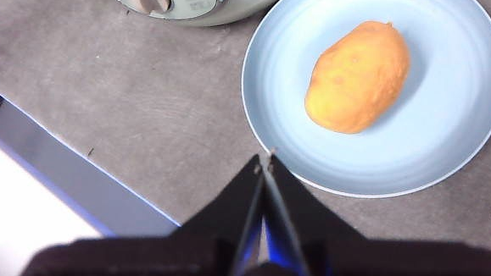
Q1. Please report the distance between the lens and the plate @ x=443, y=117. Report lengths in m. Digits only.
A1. 0.292

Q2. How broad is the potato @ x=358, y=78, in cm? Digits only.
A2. 6.1

